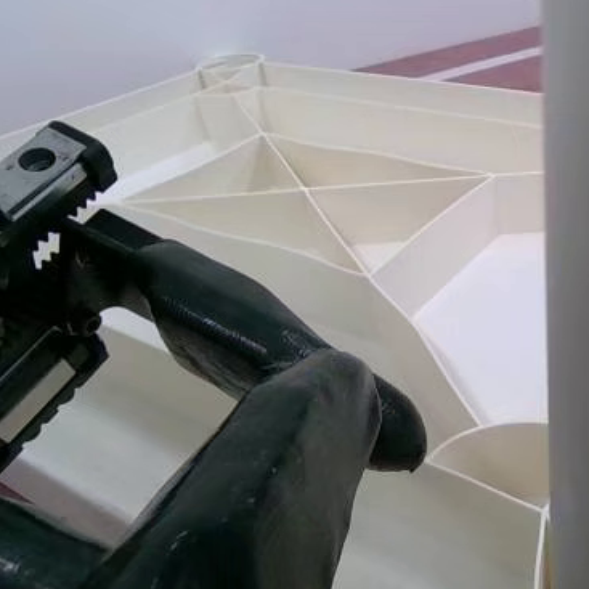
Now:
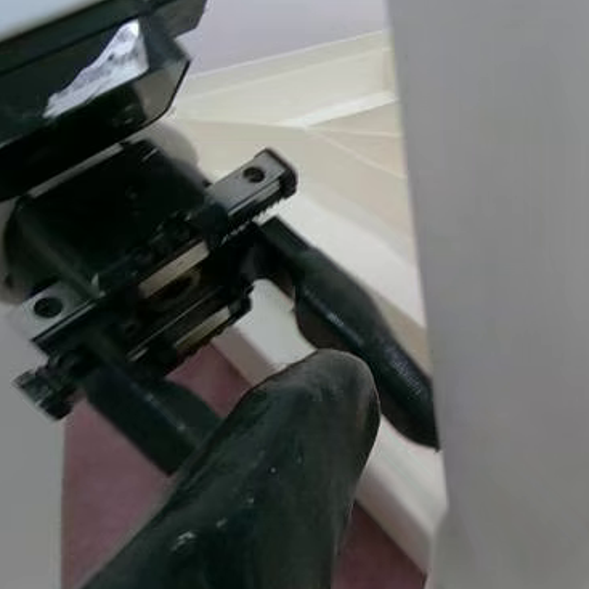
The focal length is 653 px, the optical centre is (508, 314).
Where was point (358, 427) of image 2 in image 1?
on the gripper
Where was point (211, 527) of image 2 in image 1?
on the gripper
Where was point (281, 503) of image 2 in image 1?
on the gripper
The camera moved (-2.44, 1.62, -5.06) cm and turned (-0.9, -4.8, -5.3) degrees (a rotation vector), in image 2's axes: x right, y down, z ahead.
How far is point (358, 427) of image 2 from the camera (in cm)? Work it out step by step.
In image 1: it moves with the camera, so can't triangulate
Depth by eye ≈ 9.2 cm
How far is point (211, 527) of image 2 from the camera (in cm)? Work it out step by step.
In image 1: it moves with the camera, so can't triangulate
Depth by eye ≈ 6.0 cm
